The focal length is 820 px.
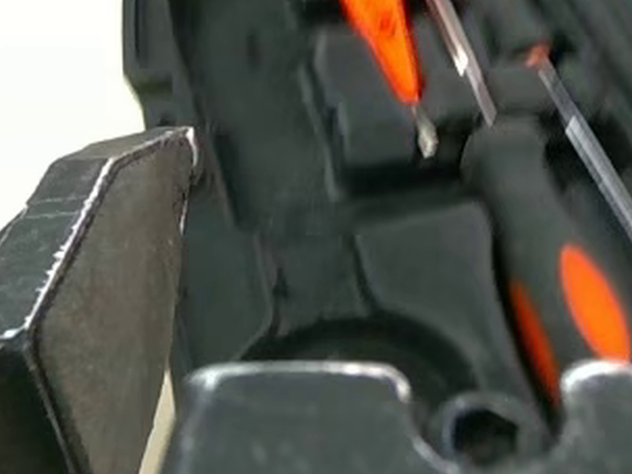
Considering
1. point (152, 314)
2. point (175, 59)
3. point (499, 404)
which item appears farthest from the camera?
point (175, 59)

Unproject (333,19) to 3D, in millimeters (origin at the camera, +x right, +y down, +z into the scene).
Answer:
(6, -72, 263)

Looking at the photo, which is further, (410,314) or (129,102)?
(129,102)

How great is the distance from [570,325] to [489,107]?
7.2 cm

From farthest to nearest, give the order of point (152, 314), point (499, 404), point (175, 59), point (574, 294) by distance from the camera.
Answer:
point (175, 59), point (574, 294), point (152, 314), point (499, 404)

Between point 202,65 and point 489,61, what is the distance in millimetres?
89

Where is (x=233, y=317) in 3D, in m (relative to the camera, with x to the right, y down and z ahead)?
(-0.018, 0.018, 0.194)

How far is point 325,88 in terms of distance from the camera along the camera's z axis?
0.23 m

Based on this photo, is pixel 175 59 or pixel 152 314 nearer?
pixel 152 314

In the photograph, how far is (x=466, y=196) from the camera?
0.22 metres

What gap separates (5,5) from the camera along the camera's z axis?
28.7 cm

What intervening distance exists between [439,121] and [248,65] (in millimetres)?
67

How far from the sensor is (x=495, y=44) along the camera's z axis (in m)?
0.24

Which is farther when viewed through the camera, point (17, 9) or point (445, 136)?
point (17, 9)

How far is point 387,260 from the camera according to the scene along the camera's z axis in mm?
200

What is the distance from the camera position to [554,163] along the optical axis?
22.2 centimetres

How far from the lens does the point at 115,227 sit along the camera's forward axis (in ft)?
0.24

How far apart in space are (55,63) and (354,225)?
0.406ft

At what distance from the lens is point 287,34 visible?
0.26m

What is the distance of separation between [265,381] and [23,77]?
0.791 ft

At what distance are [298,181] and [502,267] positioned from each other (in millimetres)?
63

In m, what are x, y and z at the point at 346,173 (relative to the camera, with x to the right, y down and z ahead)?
(0.008, -0.018, 0.223)

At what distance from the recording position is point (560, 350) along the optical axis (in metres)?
0.18
